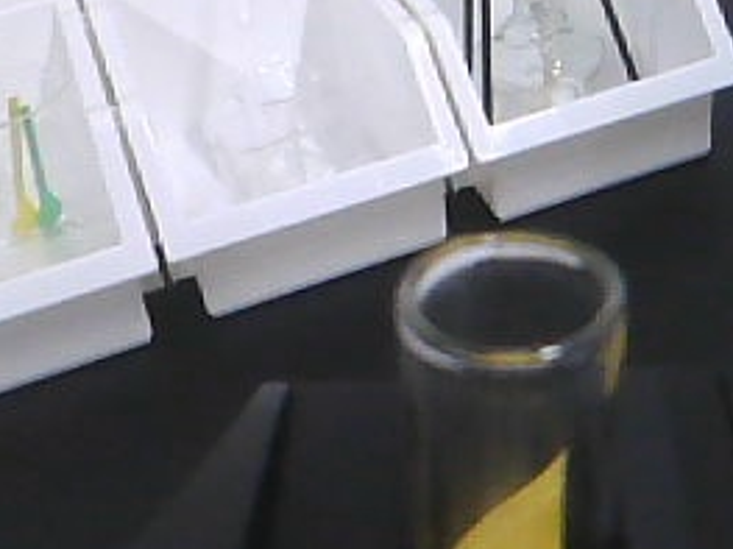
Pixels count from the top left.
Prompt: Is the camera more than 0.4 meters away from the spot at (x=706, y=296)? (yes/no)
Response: Yes

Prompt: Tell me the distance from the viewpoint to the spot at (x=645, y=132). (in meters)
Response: 0.726

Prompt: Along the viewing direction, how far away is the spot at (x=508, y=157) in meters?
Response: 0.689

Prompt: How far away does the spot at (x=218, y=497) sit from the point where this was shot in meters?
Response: 0.099

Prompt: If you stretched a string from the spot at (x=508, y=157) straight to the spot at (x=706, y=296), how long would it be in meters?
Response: 0.121

